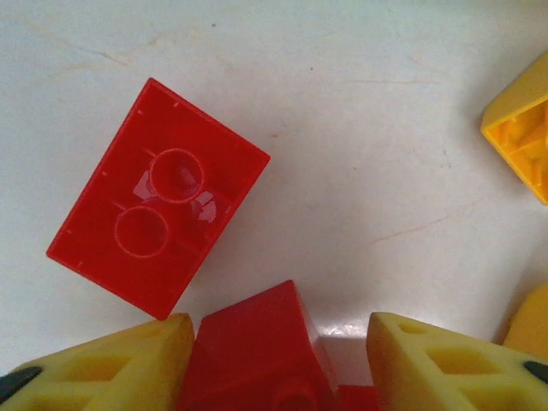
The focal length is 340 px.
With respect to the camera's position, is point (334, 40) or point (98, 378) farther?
point (334, 40)

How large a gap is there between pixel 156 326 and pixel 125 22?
0.268ft

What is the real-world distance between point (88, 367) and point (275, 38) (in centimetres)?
9.3

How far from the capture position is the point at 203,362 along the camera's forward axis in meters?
0.08

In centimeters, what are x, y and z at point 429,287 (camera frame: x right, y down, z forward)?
(5.1, 2.7, 11.0)

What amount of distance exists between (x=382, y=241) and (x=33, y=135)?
0.356ft

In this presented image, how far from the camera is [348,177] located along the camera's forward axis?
0.10m

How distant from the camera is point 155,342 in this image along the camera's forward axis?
7.3cm

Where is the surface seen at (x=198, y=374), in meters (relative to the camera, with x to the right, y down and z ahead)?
(-0.018, 0.039, 0.078)

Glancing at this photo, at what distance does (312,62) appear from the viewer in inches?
3.79

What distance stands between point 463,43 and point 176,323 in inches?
4.39

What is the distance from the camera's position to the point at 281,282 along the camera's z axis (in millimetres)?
107

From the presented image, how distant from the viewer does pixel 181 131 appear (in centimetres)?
7.6

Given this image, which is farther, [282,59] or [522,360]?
[282,59]

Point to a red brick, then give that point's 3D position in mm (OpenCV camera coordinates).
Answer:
(253, 360), at (-5, 34, 73)

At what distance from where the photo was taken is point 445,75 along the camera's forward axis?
9.9 centimetres

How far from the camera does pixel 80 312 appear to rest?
0.344ft
